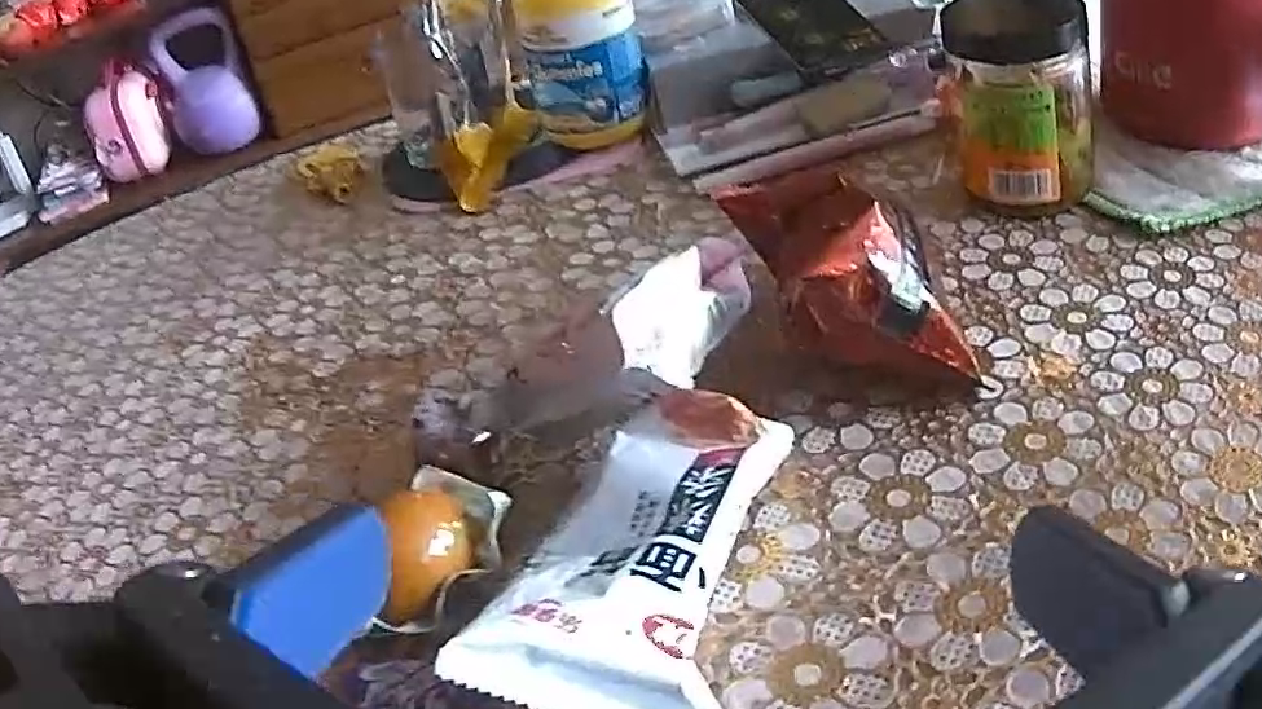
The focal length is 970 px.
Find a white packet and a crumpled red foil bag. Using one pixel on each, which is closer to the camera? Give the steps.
White packet: pixel (623, 572), depth ≈ 22.3 cm
Crumpled red foil bag: pixel (854, 274), depth ≈ 29.1 cm
Depths: 22.3 < 29.1
Closer to the camera: white packet
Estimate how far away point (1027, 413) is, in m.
0.297
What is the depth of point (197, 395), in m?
0.389
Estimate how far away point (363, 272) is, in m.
0.449
